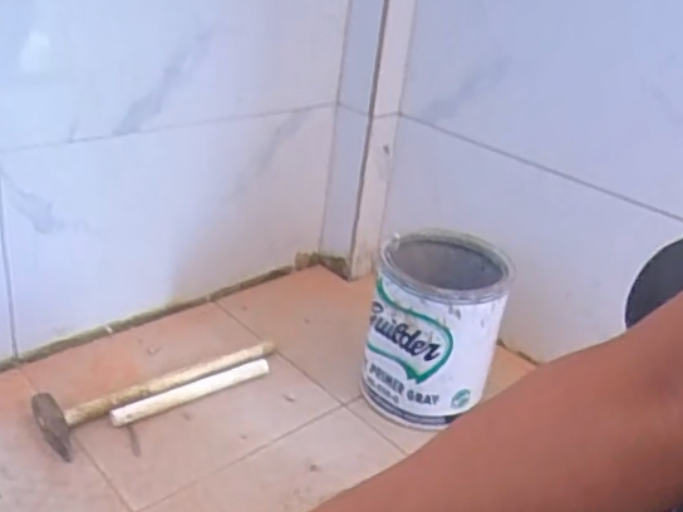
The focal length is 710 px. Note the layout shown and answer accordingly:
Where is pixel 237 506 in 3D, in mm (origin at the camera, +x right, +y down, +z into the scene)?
(-113, 273, 777)

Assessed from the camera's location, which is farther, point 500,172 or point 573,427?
point 500,172

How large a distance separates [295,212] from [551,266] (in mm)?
423

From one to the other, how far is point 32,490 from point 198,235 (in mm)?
435

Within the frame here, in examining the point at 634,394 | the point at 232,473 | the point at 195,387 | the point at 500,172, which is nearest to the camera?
the point at 634,394

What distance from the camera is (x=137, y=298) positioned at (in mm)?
1046

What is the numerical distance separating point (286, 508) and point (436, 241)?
396 millimetres

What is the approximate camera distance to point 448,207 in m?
1.078

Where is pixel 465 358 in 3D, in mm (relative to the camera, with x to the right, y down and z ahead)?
(150, 124, 867)

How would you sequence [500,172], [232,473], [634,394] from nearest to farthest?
[634,394] → [232,473] → [500,172]

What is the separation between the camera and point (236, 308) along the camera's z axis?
3.709ft

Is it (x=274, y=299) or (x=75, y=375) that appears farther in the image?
(x=274, y=299)

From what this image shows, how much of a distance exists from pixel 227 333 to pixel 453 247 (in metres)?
0.360

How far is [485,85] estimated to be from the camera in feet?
3.426

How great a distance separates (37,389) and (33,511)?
0.200 meters

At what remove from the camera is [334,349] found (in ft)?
3.586

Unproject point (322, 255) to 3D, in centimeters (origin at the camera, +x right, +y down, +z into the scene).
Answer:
(-3.4, -0.1, 126.4)

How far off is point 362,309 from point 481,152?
0.312 meters

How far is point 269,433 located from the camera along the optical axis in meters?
0.880

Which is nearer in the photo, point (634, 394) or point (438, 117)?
point (634, 394)

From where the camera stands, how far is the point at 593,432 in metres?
0.384

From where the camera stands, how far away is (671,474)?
1.233 feet

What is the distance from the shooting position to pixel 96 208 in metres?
0.938
